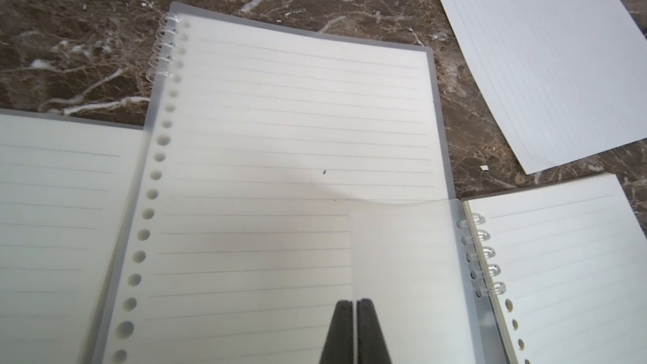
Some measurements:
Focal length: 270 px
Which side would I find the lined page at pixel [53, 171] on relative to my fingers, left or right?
left
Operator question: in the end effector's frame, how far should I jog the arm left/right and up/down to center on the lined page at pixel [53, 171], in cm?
left 15.0, up 2.4
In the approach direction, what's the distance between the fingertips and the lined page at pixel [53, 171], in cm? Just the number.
5.6
